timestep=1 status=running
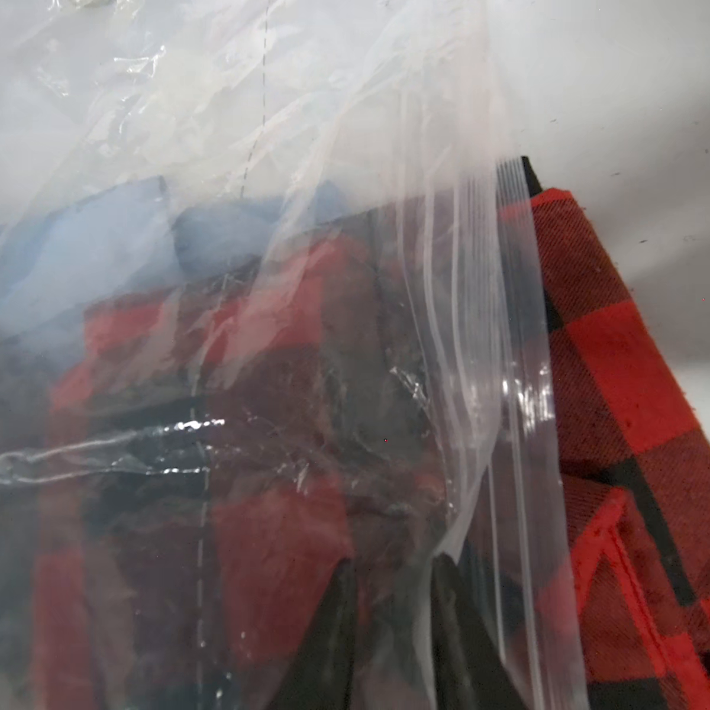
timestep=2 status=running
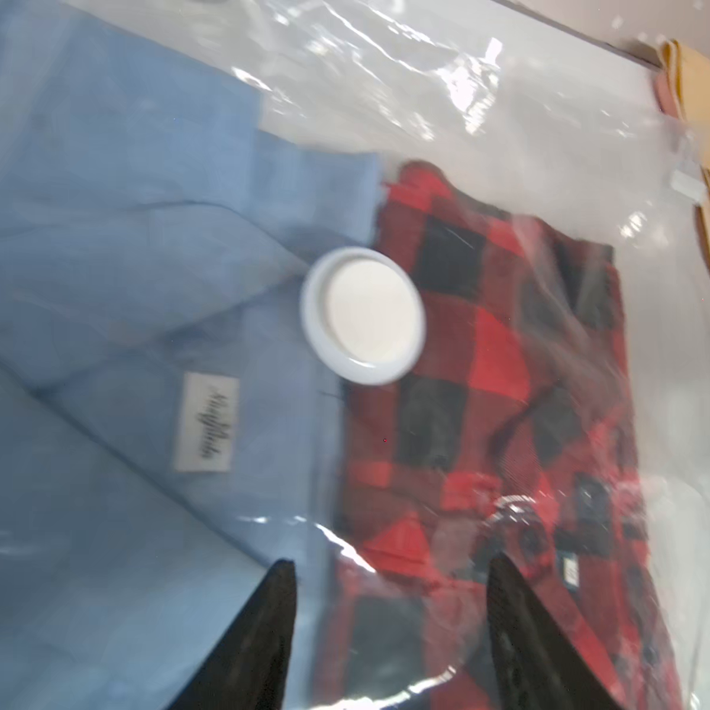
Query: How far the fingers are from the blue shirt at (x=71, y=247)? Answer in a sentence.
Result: It measures 14.5 centimetres.
